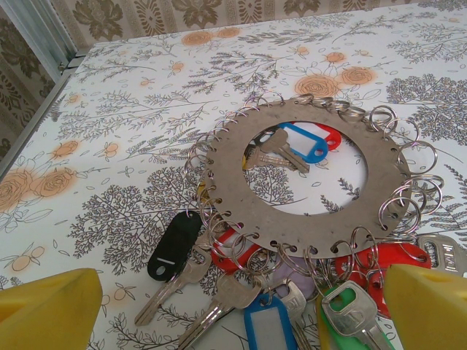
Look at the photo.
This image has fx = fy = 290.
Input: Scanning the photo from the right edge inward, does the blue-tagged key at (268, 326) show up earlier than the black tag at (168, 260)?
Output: yes
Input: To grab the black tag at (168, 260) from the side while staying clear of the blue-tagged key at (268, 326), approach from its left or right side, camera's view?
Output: left
